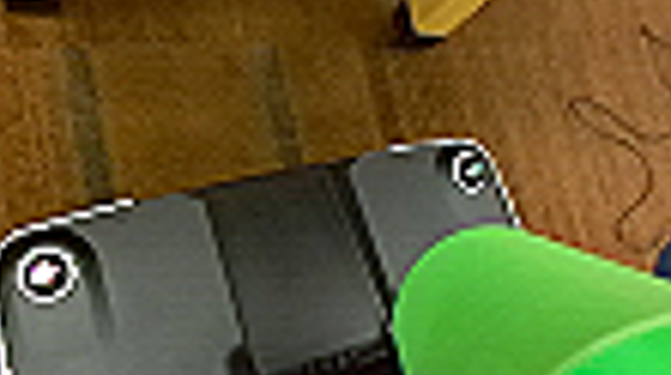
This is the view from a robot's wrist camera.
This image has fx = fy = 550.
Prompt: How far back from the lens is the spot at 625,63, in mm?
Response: 1369 millimetres

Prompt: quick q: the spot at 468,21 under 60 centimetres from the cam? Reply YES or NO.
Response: NO

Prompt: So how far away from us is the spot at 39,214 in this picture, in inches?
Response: 31.4 inches

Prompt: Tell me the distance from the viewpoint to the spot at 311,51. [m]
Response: 1.038 metres

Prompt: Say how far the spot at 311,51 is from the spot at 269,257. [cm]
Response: 53.7 centimetres

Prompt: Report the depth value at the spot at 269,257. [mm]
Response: 620 millimetres

